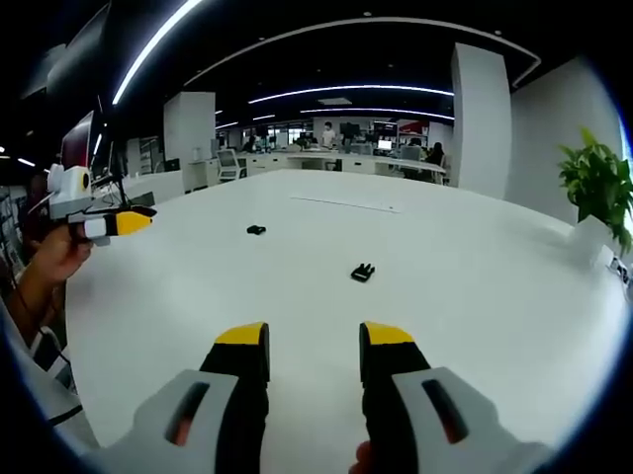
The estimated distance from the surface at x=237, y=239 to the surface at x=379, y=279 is 22.7 cm.
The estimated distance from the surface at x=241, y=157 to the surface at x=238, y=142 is 275.1 cm.
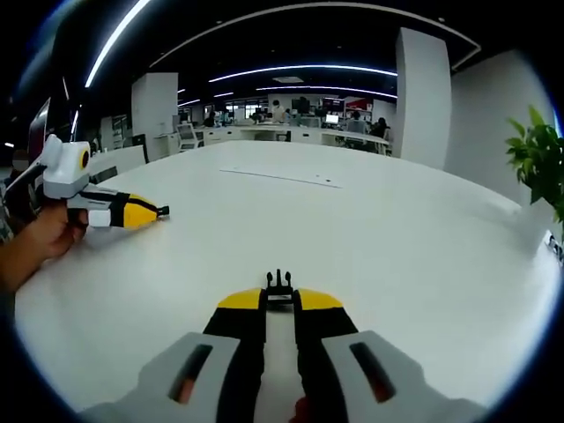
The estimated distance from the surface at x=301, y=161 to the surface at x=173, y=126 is 391.4 cm.
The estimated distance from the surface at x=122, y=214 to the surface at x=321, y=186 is 34.0 cm.
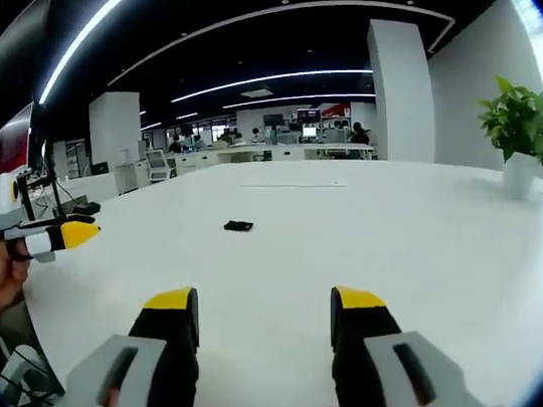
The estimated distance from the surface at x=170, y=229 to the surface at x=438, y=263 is 38.3 cm.
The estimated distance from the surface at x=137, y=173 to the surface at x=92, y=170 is 157.9 cm.
